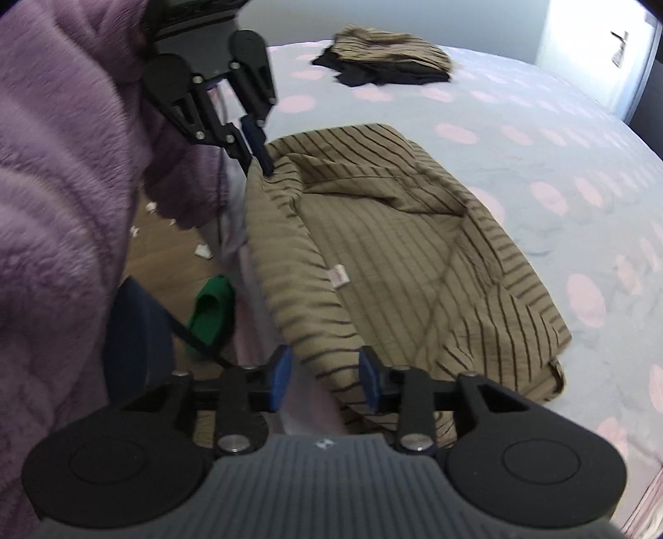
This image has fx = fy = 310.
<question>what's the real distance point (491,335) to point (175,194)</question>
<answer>~376 mm</answer>
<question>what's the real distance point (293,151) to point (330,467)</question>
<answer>~302 mm</answer>
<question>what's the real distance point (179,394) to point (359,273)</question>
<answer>~190 mm</answer>
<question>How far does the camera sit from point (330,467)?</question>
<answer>~50 mm</answer>
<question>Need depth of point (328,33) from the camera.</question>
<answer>~1359 mm</answer>
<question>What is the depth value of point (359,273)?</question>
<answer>~247 mm</answer>
